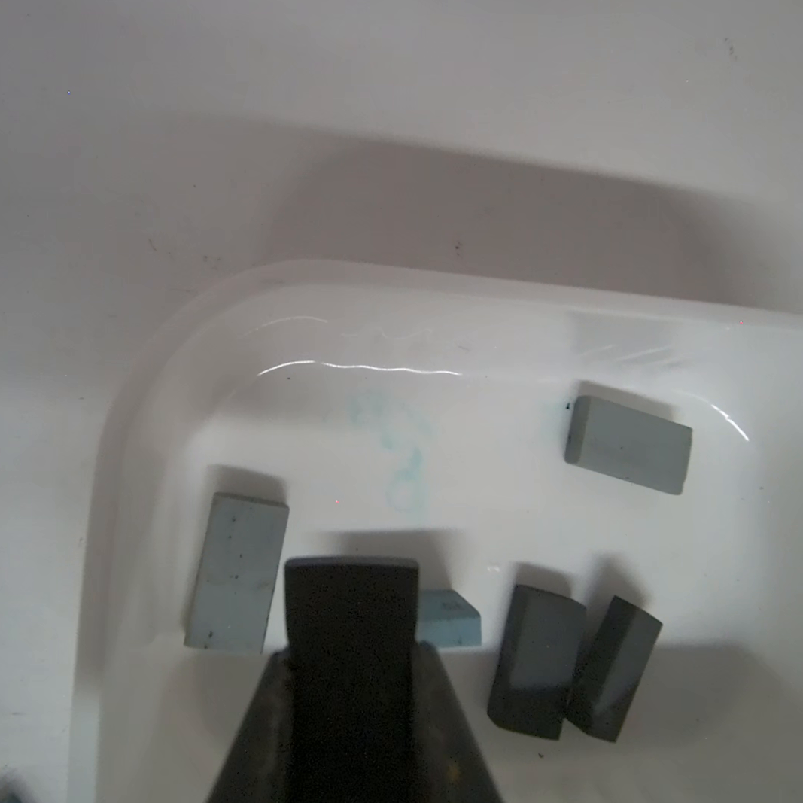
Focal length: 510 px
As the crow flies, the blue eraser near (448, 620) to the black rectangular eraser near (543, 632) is 4.5 centimetres.
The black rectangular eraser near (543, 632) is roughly 2.7 centimetres across.
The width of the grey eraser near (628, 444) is 2.5 centimetres.
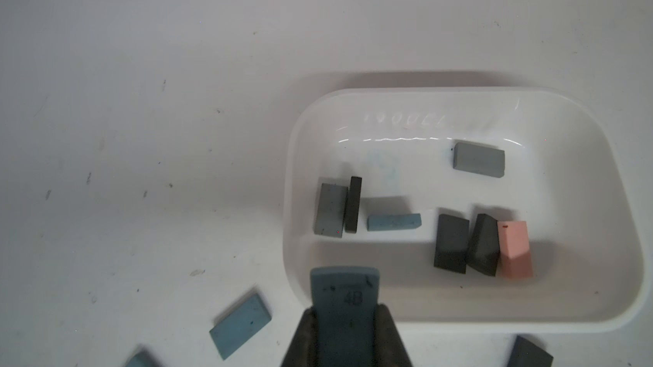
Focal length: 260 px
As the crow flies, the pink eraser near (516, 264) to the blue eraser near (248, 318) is 22.7 centimetres.
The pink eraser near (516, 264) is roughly 2.6 centimetres across.
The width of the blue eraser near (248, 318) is 2.5 centimetres.
